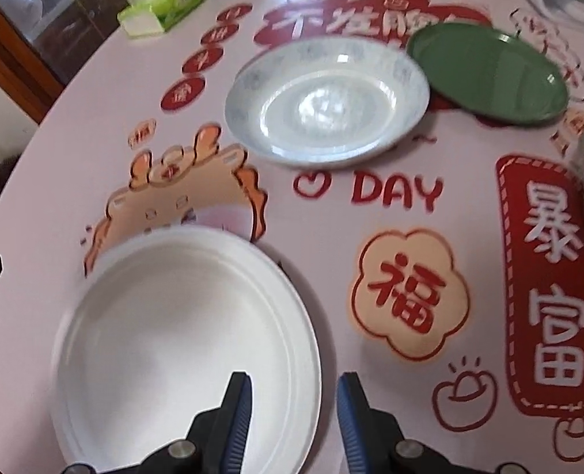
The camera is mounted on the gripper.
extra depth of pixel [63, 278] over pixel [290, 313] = 0.083m.
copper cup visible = N.
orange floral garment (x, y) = Not in view.
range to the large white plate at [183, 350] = 0.233m.
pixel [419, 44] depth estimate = 0.323m.
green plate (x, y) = [488, 68]
